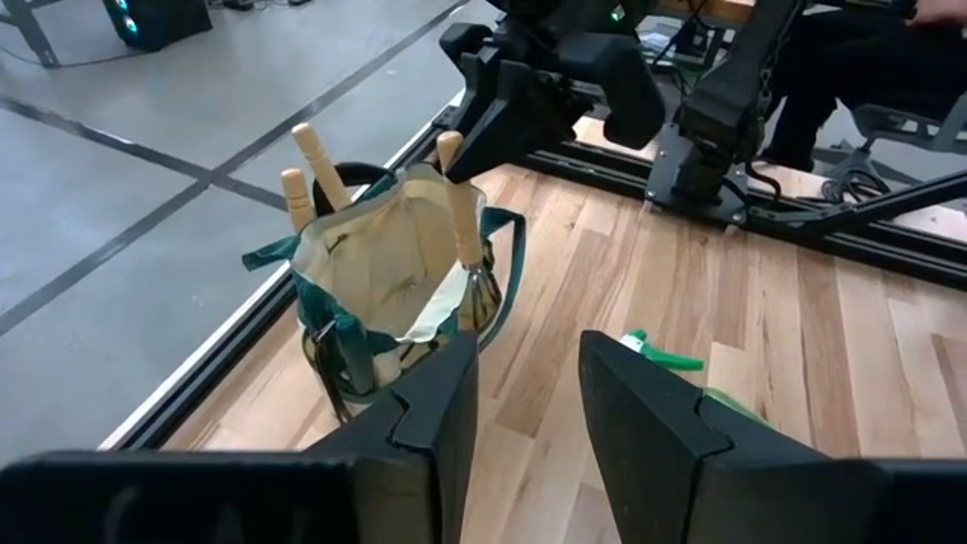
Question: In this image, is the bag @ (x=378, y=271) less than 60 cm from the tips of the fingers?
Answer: yes

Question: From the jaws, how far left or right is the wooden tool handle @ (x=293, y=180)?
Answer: left by 15.7 cm

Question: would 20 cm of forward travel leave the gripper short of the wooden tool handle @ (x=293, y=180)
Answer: yes

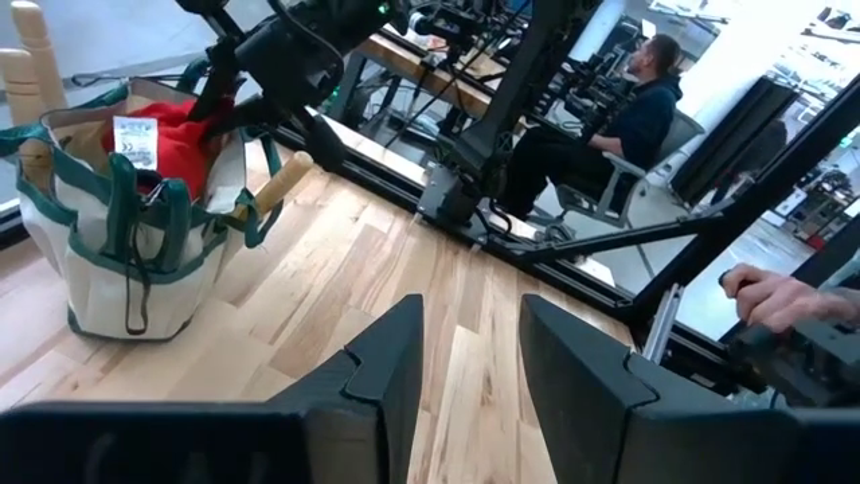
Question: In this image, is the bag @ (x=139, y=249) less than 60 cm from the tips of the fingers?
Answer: yes

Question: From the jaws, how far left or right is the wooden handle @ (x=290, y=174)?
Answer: left by 12.1 cm

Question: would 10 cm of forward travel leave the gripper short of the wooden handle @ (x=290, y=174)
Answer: yes

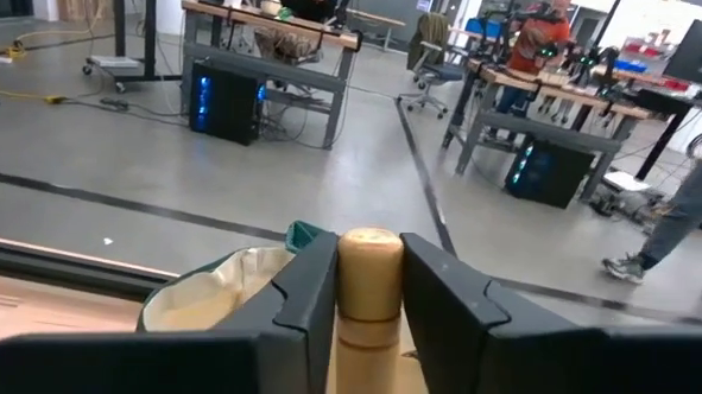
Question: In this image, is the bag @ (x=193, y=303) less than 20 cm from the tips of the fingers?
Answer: yes

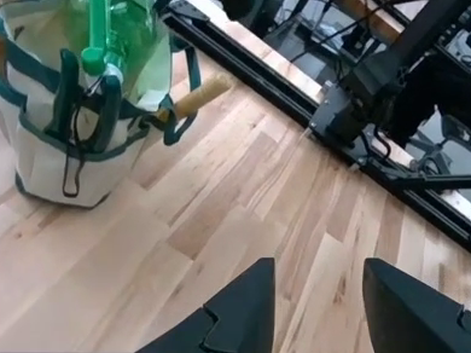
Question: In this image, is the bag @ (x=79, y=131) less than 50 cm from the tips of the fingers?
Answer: yes

